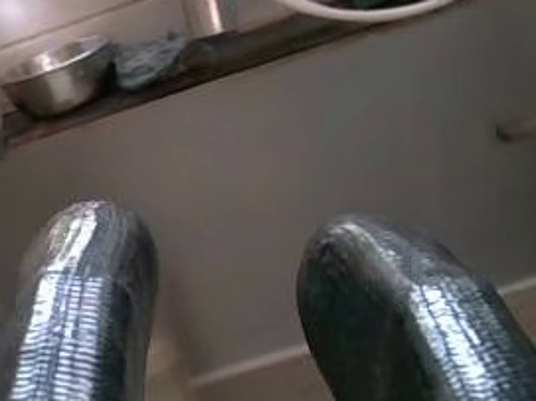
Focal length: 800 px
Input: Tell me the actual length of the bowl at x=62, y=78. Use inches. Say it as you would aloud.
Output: three inches
